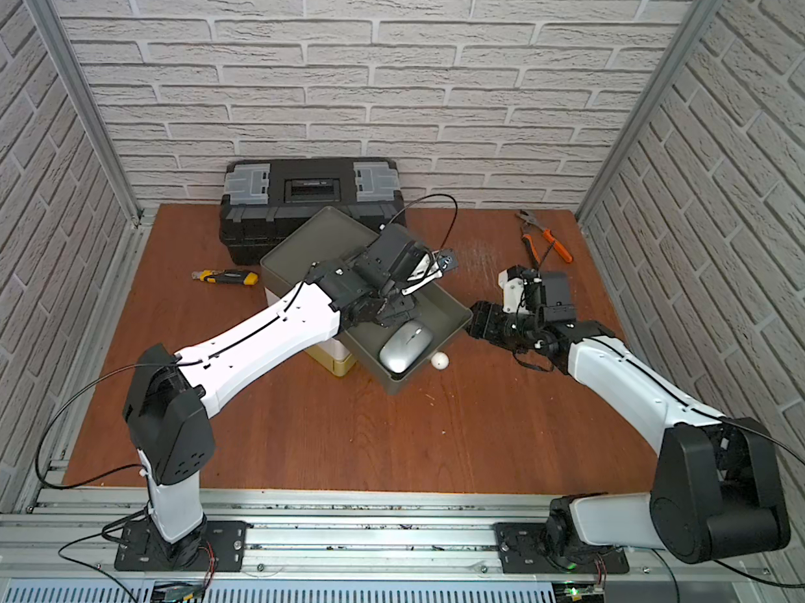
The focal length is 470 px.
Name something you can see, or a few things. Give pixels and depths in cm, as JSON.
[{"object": "yellow black utility knife", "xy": [210, 275], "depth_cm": 108.5}, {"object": "orange handled pliers", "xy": [527, 224], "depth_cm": 120.7}]
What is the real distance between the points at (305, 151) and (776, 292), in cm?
90.3
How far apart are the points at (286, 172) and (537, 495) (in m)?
0.807
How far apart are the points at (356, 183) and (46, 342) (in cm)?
69.8
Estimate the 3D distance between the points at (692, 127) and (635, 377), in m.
0.622
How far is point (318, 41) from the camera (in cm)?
91.9
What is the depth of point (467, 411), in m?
0.904
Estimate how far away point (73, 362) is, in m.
1.005
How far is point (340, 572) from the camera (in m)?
0.741
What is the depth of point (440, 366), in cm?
78.2
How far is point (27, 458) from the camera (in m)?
0.854
